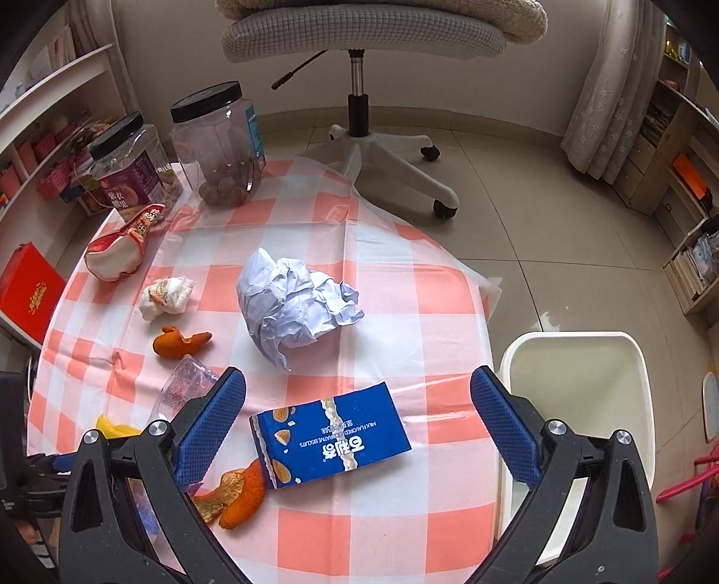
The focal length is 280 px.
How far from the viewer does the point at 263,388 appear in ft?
0.687

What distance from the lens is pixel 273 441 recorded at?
0.166 m

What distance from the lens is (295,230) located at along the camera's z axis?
303 millimetres

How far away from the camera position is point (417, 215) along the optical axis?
699 mm

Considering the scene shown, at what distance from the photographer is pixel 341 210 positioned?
0.312 meters

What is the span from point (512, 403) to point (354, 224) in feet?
0.828

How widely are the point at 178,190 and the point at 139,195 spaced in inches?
3.47

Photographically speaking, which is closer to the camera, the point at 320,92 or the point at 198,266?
the point at 198,266

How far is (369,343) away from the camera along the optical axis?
0.229 m

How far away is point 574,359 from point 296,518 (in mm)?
323

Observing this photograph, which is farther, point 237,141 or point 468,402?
point 237,141

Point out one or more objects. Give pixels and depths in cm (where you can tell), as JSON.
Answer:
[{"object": "blue biscuit packet", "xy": [332, 440], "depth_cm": 16.8}, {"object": "white bin", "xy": [575, 382], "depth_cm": 27.3}, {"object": "red-white bag", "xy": [122, 246]}, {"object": "office chair", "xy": [364, 98], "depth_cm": 54.9}, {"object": "red box", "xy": [26, 287]}, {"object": "tissue wad", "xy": [166, 295], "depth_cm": 22.9}]

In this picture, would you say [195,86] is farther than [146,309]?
Yes

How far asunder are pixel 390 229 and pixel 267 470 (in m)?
0.276

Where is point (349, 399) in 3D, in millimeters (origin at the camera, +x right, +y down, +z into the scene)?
(-7, 74, 184)

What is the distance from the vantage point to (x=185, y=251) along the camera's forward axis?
0.294m

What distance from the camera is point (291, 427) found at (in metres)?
0.173

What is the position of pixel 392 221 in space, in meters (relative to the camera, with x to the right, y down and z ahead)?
(0.043, -0.096, 0.359)
